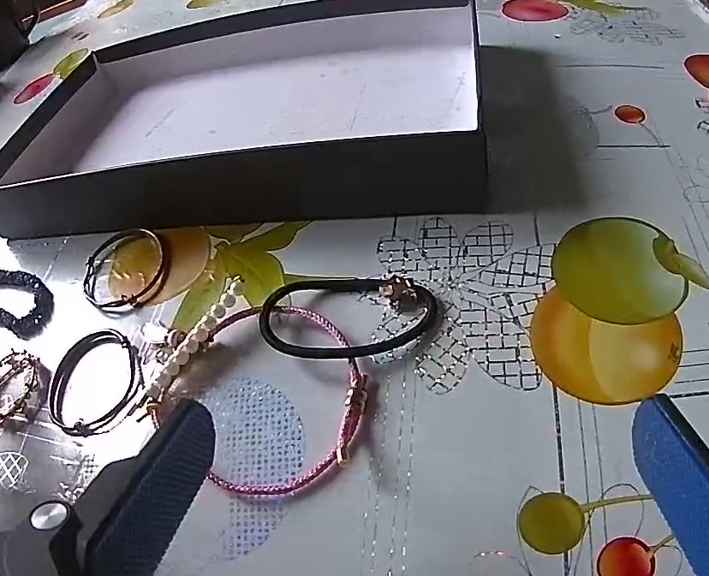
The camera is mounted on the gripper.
**Question:** For this image, determine the depth of the shallow black cardboard box seen at (254,196).
**Answer:** 23 cm

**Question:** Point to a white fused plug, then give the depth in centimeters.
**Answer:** not in frame

**Question:** If I'm looking through this camera, how far away is the point at (90,216)?
**Answer:** 25 cm

